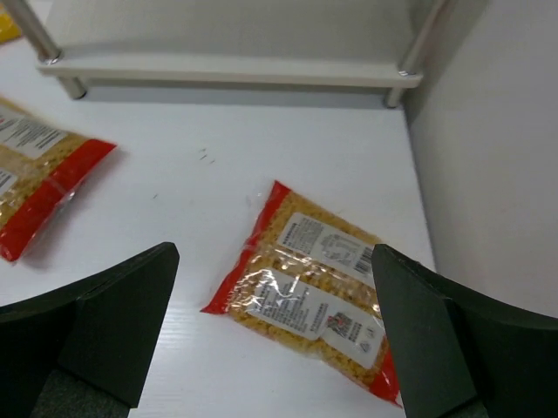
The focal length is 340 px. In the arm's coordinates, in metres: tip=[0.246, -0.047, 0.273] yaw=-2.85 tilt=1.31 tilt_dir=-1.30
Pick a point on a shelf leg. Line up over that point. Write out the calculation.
Shelf leg: at (49, 52)
Spot straight below the gripper: (266, 315)
Error right in the image ≈ -0.275 m
Error up in the image ≈ 0.297 m
Image right, in the arm's axes = (cos(yaw), sin(yaw)) = (cos(-2.85), sin(-2.85)) = (-0.958, -0.287)
Image up, in the arm's axes = (-sin(yaw), cos(yaw)) = (0.287, -0.958)
Move = error right × image right + error up × image up = -0.275 × (-0.958, -0.287) + 0.297 × (0.287, -0.958) = (0.349, -0.206) m
Goal = tip + move = (0.246, -0.047) + (0.349, -0.206) = (0.595, -0.253) m
Distance to move = √(0.349² + (-0.206)²) = 0.405 m
Lined up already (within 0.02 m)? 0.405 ≥ 0.02, so no
